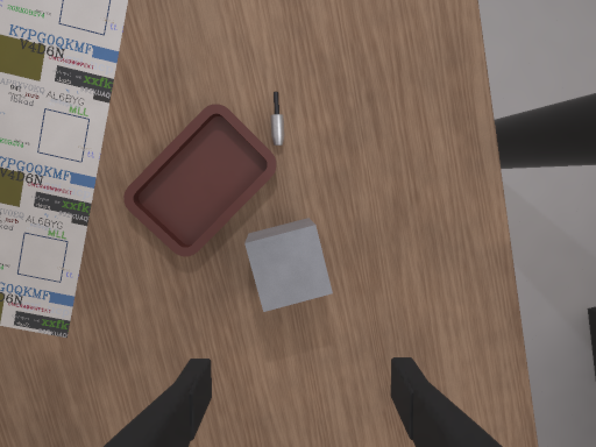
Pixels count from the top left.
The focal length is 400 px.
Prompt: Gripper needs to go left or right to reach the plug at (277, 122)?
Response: Left!

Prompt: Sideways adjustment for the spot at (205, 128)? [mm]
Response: About 74 millimeters to the left.

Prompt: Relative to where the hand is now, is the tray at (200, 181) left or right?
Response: Looks like left.

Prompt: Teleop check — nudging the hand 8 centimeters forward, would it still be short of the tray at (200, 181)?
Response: yes

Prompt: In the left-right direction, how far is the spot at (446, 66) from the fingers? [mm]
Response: It's 117 millimeters to the right.

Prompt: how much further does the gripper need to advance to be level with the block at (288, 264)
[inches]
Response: Approximately 4.7 inches.

